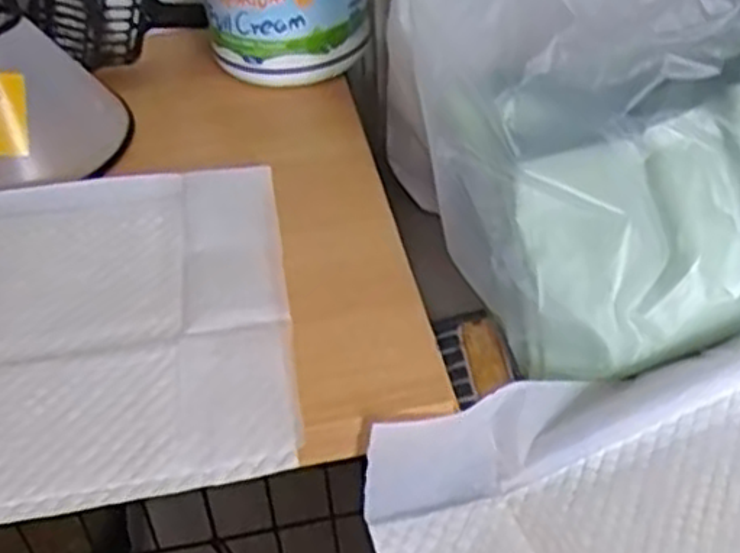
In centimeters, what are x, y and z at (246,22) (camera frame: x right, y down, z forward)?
(-10.0, -20.7, 73.1)

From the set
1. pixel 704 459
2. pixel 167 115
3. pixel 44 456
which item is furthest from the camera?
pixel 167 115

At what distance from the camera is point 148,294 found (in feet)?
1.90

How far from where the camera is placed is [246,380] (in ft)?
1.69

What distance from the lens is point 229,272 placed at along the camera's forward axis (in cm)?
59.1

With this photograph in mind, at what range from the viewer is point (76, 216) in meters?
0.63

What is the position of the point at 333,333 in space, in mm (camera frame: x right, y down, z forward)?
(-22, 34, 549)

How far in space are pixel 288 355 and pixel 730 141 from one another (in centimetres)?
30.8

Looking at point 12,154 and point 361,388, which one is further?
point 12,154

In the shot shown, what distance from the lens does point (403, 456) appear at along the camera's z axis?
50.5 centimetres

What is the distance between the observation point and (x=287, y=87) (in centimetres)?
77.7

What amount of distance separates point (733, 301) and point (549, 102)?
178 millimetres

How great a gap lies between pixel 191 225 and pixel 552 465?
290 mm

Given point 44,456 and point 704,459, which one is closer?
point 44,456

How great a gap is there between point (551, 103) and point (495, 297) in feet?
0.43

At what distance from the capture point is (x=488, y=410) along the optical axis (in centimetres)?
53.2

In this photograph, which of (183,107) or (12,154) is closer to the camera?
(12,154)

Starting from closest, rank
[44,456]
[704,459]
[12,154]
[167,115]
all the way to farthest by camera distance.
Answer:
[44,456]
[704,459]
[12,154]
[167,115]

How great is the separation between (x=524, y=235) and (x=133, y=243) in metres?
0.26

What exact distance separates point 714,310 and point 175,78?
1.679 ft

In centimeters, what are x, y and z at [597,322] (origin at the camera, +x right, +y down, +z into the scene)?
(14.7, 2.9, 58.2)

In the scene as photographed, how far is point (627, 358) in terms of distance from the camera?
58.6 cm

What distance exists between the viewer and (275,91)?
2.552 ft
